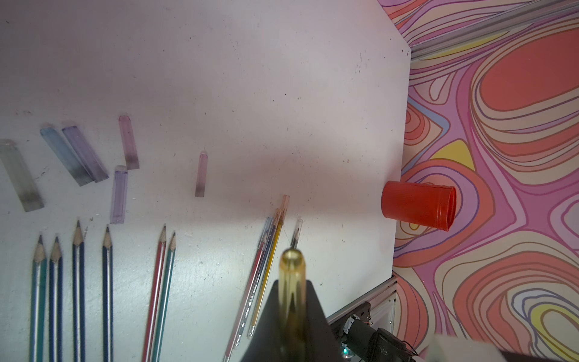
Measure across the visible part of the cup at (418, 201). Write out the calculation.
True span ≈ 10.1 cm
Edges: (415, 224), (422, 183)
Span in pixels = √((422 - 415)² + (224 - 183)²) = 42 px
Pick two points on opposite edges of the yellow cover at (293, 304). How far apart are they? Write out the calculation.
True span ≈ 1.1 cm
Edges: (279, 304), (306, 304)
Span in pixels = 306 - 279 = 27 px
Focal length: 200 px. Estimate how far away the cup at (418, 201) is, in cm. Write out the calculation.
Depth = focal length · true span / span in pixels = 200 · 10.1 / 42 = 48.1 cm
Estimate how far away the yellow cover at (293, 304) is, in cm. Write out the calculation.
Depth = focal length · true span / span in pixels = 200 · 1.1 / 27 = 8.1 cm
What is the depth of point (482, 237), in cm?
54.4
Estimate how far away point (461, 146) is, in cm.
59.4
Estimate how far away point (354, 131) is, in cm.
46.3
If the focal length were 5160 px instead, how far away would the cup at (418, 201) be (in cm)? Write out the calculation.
Depth = focal length · true span / span in pixels = 5160 · 10.1 / 42 = 1240.9 cm
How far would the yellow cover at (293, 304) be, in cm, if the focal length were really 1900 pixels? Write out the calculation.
Depth = focal length · true span / span in pixels = 1900 · 1.1 / 27 = 77.4 cm
